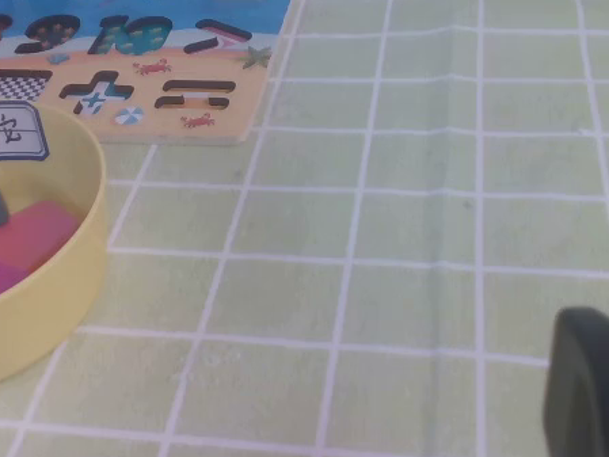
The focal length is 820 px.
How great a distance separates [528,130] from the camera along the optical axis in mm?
344

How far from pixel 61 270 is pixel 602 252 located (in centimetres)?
18.4

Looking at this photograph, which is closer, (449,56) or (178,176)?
(178,176)

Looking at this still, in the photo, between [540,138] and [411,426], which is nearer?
[411,426]

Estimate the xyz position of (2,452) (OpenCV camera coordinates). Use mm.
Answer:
(-93, 69, 254)

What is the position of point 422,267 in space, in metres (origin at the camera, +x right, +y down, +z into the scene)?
(0.042, 0.014, 0.293)

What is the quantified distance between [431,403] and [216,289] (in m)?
0.09

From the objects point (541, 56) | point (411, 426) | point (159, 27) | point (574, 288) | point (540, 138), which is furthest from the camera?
point (159, 27)

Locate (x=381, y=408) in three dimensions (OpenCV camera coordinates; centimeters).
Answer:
(2.4, 5.5, 25.2)

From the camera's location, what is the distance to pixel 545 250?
294mm

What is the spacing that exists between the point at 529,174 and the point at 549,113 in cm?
4.3

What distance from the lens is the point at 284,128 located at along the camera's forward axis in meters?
0.36

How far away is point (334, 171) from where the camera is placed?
13.25 inches

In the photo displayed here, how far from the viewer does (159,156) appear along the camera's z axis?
0.35m

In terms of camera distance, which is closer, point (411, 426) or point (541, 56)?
point (411, 426)

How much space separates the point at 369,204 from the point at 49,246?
12.2 cm

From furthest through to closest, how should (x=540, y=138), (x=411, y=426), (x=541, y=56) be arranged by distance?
(x=541, y=56)
(x=540, y=138)
(x=411, y=426)

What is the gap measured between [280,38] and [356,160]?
10.9cm

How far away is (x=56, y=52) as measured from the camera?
0.42 metres

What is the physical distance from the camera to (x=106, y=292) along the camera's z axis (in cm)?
29.9

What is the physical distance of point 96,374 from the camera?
272 mm

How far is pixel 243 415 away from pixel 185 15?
0.847ft

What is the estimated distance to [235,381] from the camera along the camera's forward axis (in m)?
0.26
